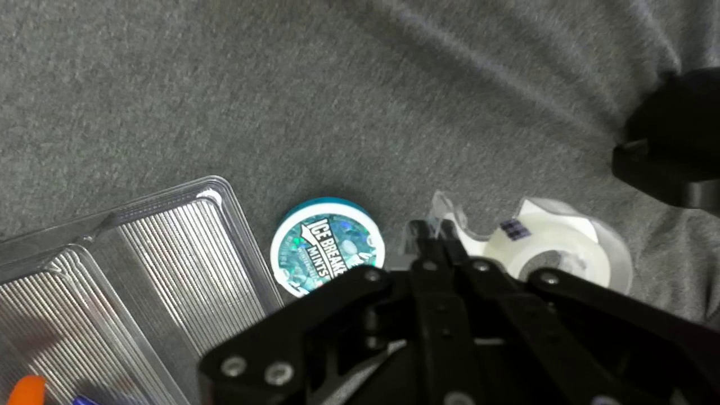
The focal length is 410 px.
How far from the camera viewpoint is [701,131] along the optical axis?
22.1cm

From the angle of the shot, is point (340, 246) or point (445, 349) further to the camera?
point (340, 246)

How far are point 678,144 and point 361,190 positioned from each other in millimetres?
186

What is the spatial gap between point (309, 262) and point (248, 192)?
62 mm

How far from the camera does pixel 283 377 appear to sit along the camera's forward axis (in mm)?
87

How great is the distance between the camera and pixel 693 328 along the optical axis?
99mm

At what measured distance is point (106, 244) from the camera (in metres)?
0.274

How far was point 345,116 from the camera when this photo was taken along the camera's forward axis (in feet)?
0.847

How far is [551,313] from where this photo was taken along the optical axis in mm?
98

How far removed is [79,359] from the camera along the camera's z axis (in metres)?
0.308

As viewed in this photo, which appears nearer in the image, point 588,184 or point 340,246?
point 340,246

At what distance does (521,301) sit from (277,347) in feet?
0.196

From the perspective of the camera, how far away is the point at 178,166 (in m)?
0.259

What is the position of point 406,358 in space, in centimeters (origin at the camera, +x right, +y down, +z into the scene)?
(1.0, 3.4, 9.0)

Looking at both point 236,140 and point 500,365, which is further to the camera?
point 236,140

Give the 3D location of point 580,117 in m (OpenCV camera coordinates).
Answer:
(0.147, -0.058, 0.275)

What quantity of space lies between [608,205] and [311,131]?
22.5 cm

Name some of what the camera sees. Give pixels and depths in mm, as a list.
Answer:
- mint tin [323, 247]: 274 mm
- tape [534, 242]: 163 mm
